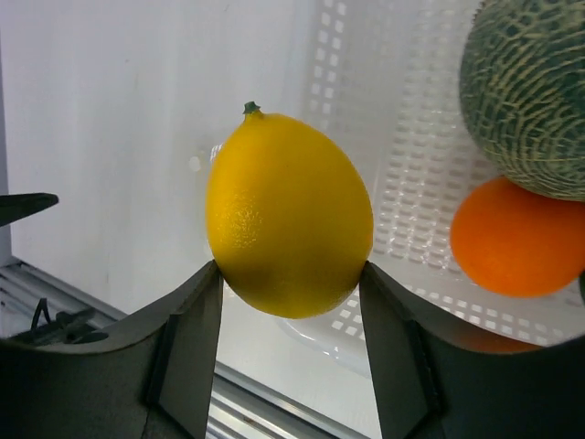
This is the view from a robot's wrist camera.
Question: How far is the point at x=356, y=275 from the point at x=366, y=140?
(A) 20 centimetres
(B) 12 centimetres
Answer: (A) 20 centimetres

Question: How far is the point at x=195, y=410 from the point at x=251, y=316?
(A) 10 centimetres
(B) 17 centimetres
(C) 30 centimetres
(D) 5 centimetres
Answer: (C) 30 centimetres

Question: How far is the point at x=366, y=37 from the point at x=79, y=22?
(A) 161 centimetres
(B) 80 centimetres
(C) 40 centimetres
Answer: (C) 40 centimetres

Question: Can you tell me whether the point at x=251, y=316 or the point at x=79, y=22 is closer to the camera?
(A) the point at x=79, y=22
(B) the point at x=251, y=316
Answer: (B) the point at x=251, y=316

Question: Estimate the camera's range to the point at x=366, y=140.
(A) 31 centimetres
(B) 45 centimetres
Answer: (A) 31 centimetres

Question: Depth comparison between the point at x=366, y=37 and the point at x=15, y=73: which is farther?
(A) the point at x=15, y=73
(B) the point at x=366, y=37
Answer: (A) the point at x=15, y=73

Question: How much more distant than the point at x=195, y=410 is the point at x=356, y=275?
(A) 2 centimetres
(B) 1 centimetre
(C) 4 centimetres
Answer: (C) 4 centimetres

